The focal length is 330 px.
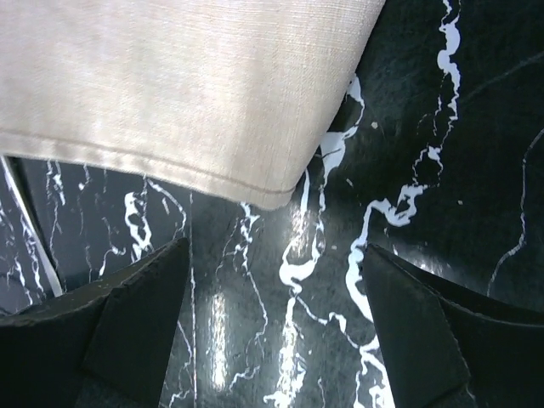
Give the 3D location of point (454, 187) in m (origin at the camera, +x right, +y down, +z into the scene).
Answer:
(0.077, -0.009, 0.143)

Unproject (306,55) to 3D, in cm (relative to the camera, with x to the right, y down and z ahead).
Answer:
(1.3, -6.4, 13.9)

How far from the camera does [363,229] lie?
167 millimetres

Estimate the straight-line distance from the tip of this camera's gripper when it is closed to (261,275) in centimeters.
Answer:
6.1

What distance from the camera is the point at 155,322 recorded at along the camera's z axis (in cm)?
11.1

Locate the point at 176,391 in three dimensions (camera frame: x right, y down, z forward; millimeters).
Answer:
(-86, 159, 286)

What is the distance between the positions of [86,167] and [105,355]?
21.6 cm

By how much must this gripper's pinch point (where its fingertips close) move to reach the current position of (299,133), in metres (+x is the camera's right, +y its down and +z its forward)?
(0.013, -0.053, 0.000)

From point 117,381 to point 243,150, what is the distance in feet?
0.34

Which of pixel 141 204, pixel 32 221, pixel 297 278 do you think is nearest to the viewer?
pixel 297 278

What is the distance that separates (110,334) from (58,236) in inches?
10.76

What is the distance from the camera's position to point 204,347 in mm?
251

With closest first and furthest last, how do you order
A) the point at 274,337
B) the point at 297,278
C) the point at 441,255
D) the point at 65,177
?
the point at 441,255 < the point at 297,278 < the point at 274,337 < the point at 65,177

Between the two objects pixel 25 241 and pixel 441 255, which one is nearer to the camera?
pixel 441 255

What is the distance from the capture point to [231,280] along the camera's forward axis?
21.8 cm

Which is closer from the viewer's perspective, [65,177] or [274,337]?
[274,337]

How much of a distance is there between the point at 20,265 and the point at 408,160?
0.40m

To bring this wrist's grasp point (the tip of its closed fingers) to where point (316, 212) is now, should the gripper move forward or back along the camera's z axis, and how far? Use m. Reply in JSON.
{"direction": "forward", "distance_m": 0.027}

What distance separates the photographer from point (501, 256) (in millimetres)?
141

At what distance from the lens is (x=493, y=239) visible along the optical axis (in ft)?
0.46

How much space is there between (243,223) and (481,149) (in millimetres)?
127

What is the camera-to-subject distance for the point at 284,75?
0.472 feet

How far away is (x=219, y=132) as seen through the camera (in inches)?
6.16

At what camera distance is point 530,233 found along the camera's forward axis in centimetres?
13.4

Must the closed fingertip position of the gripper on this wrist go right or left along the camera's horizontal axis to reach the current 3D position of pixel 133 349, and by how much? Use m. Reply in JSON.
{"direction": "left", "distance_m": 0.039}

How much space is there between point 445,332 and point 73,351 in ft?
0.26

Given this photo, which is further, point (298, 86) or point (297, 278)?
point (297, 278)
